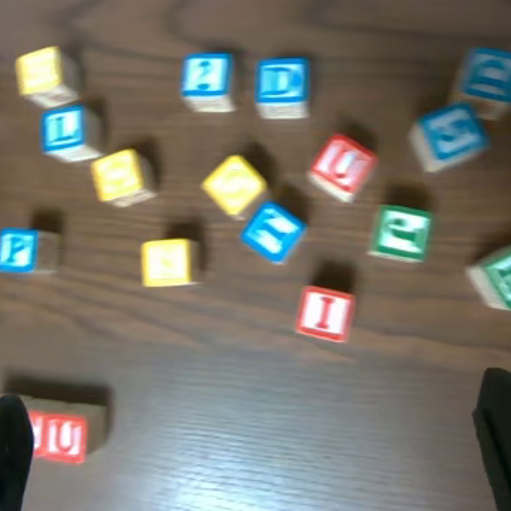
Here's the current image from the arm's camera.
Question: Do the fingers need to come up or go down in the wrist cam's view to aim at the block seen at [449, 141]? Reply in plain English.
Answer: Up in the wrist-cam view.

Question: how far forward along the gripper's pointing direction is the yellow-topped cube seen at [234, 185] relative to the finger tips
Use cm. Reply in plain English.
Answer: Estimated 22 cm.

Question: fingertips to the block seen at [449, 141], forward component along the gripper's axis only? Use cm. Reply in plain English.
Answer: Roughly 21 cm.

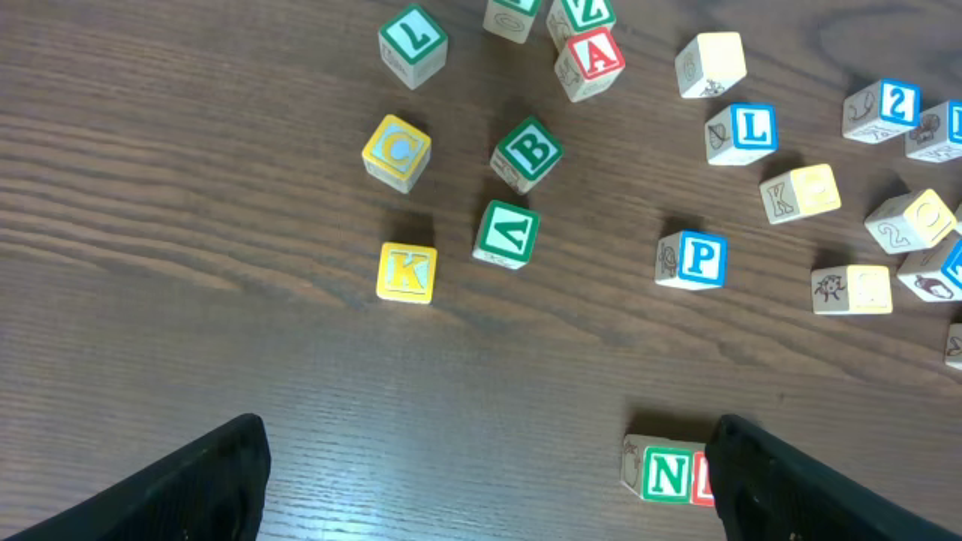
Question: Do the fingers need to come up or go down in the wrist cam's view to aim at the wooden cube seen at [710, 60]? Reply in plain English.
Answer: Up in the wrist-cam view.

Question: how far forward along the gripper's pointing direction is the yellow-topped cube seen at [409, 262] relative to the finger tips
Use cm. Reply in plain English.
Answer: Estimated 17 cm.

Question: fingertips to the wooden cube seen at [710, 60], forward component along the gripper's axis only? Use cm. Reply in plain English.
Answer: Roughly 26 cm.

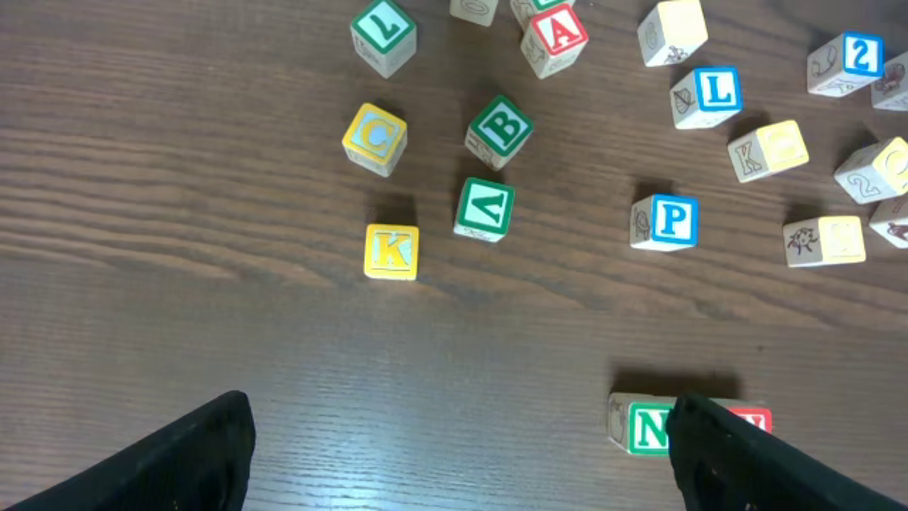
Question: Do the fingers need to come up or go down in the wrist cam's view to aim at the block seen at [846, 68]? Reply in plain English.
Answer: Up in the wrist-cam view.

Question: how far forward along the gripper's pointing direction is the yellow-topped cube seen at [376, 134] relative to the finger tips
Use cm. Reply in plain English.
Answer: Estimated 21 cm.

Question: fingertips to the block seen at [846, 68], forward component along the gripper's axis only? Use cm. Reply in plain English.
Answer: Roughly 26 cm.

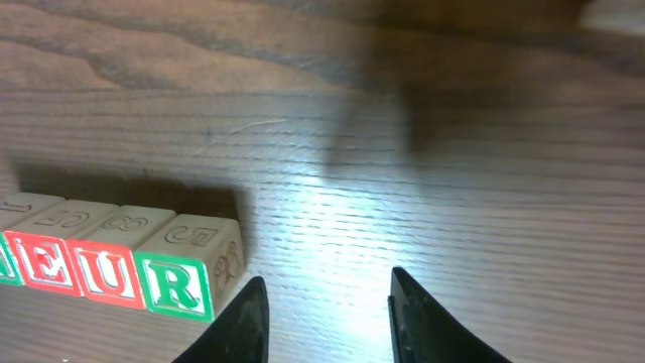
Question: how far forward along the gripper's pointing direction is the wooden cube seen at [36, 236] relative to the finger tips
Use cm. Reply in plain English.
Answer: Estimated 4 cm.

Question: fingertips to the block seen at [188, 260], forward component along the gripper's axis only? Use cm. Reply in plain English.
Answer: Roughly 2 cm.

